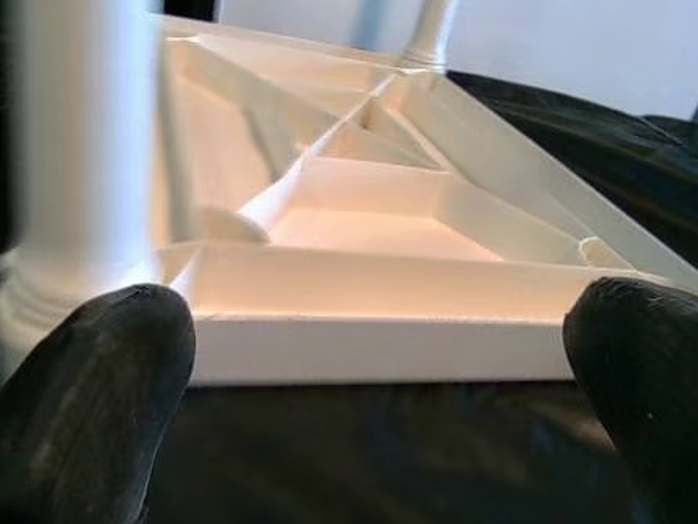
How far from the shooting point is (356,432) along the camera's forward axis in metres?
0.254

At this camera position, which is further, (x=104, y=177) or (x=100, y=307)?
(x=104, y=177)

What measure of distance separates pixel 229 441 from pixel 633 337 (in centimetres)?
17.8

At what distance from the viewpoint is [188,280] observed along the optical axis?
0.275 metres

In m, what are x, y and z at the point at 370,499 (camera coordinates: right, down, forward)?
(0.008, 0.086, 0.226)

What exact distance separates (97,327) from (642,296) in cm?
7.1

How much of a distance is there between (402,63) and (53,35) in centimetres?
59.4

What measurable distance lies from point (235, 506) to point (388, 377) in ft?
0.327

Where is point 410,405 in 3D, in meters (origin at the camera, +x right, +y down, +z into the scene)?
(0.027, 0.063, 0.276)

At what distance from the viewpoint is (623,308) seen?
88 millimetres

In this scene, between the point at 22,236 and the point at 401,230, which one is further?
the point at 401,230

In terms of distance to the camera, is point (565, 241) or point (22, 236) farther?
point (565, 241)

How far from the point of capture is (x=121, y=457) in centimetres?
7.1

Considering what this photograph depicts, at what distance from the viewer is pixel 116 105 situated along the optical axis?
0.585 ft

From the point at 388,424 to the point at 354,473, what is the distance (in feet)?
0.109

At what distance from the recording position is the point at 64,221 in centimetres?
19.3

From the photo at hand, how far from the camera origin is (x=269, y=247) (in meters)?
0.291

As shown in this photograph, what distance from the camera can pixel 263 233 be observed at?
30.1 cm

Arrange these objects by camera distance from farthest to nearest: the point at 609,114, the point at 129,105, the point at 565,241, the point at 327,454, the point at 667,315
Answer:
1. the point at 609,114
2. the point at 565,241
3. the point at 327,454
4. the point at 129,105
5. the point at 667,315

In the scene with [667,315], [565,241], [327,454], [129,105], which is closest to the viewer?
[667,315]

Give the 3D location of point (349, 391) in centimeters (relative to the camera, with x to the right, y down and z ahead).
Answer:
(0.0, 5.6, 27.5)

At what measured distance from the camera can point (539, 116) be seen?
0.781 metres
